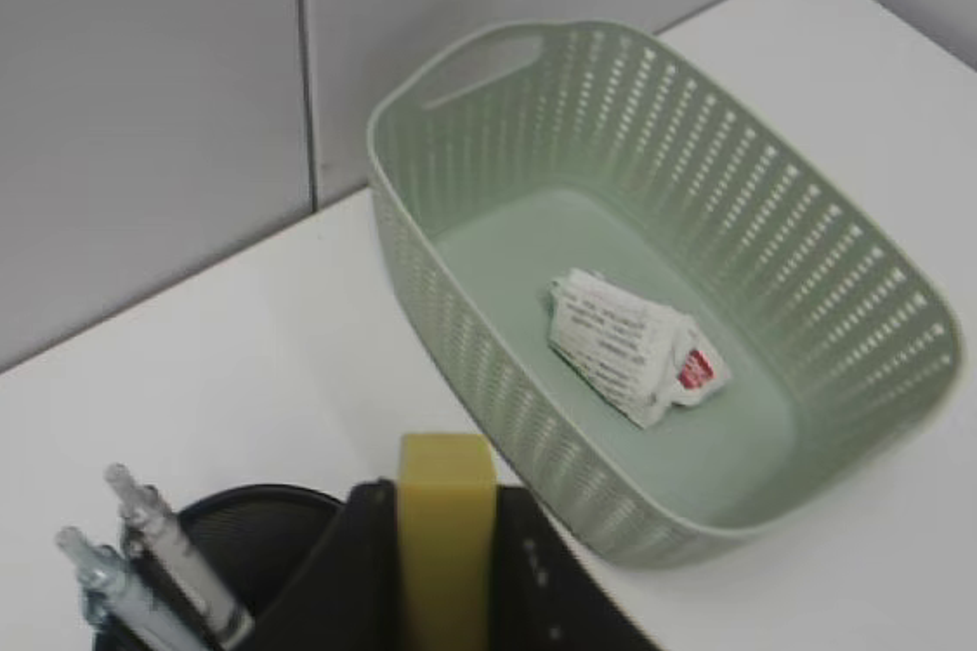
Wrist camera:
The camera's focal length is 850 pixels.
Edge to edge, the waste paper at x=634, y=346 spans 1.8 inches.
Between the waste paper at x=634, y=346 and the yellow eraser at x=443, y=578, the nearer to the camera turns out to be the yellow eraser.
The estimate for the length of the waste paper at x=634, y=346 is 3.1 inches.
